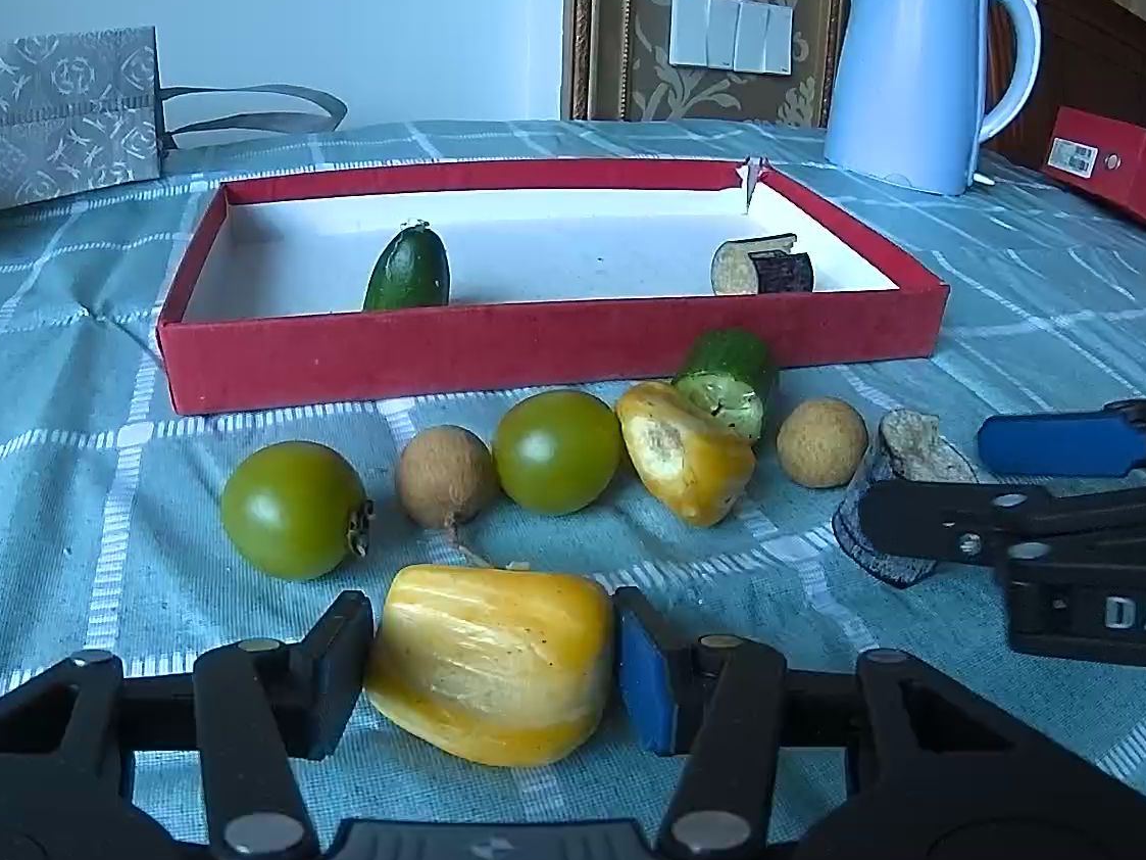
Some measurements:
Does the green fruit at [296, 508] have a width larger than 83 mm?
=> No
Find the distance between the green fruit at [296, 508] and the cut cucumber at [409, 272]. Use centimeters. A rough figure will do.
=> 13
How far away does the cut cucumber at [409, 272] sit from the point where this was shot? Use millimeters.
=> 277
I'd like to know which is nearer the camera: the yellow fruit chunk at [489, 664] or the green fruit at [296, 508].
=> yellow fruit chunk
